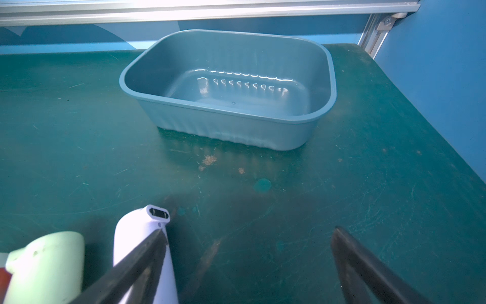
Question: What's the real length of the shallow blue-grey plastic storage box located at (243, 88), longest dimension?
Answer: 23.9cm.

Question: For a 20cm opening, is the shallow blue-grey plastic storage box located at (243, 88) narrow enough?
Answer: Yes.

Question: Camera distance of the shallow blue-grey plastic storage box located at (243, 88)?
Answer: 29.5cm.

